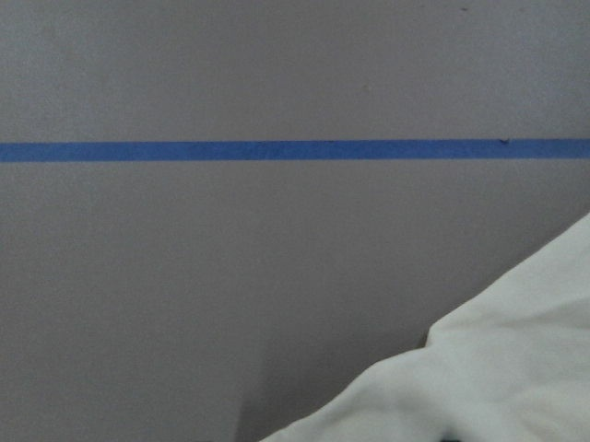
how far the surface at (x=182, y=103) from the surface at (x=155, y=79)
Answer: 0.02 meters.
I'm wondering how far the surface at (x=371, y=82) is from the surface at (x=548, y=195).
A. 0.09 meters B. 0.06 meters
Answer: A
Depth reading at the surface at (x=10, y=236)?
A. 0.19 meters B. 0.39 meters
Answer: A
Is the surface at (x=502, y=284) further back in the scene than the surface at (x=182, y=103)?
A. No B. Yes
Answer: A
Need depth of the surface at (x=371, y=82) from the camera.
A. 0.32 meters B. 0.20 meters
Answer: B
